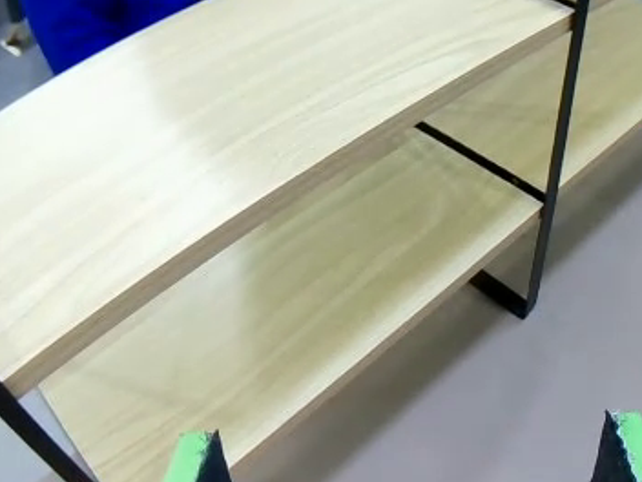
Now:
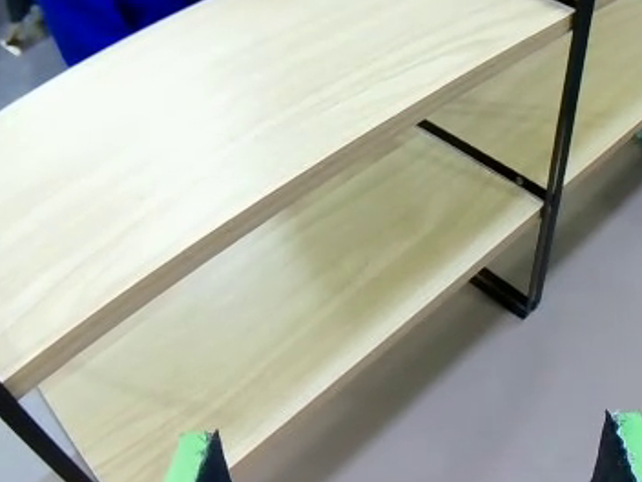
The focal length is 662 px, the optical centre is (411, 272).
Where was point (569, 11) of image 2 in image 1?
[569, 12]
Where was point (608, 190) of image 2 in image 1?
[607, 191]
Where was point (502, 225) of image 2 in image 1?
[501, 225]
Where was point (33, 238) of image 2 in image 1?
[34, 238]
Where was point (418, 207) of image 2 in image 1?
[417, 207]
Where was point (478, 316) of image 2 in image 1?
[477, 317]
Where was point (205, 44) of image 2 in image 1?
[204, 45]
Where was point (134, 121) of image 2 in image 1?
[134, 122]
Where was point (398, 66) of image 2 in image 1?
[397, 67]
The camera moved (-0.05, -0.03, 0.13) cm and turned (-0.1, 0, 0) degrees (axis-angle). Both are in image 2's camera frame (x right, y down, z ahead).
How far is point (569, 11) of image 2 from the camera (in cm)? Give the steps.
Same point in image 1: (569, 12)
Lens distortion: too large to triangulate
Depth ~ 40.1 cm
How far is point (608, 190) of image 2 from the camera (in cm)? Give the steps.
Same point in image 1: (607, 191)
Lens distortion: small
With the camera's turn undone = (607, 191) rotated by (0.1, 0, 0) degrees = (607, 190)
Parallax in x = 607 - 608 = -1 px, too small to triangulate
Depth ~ 78.5 cm
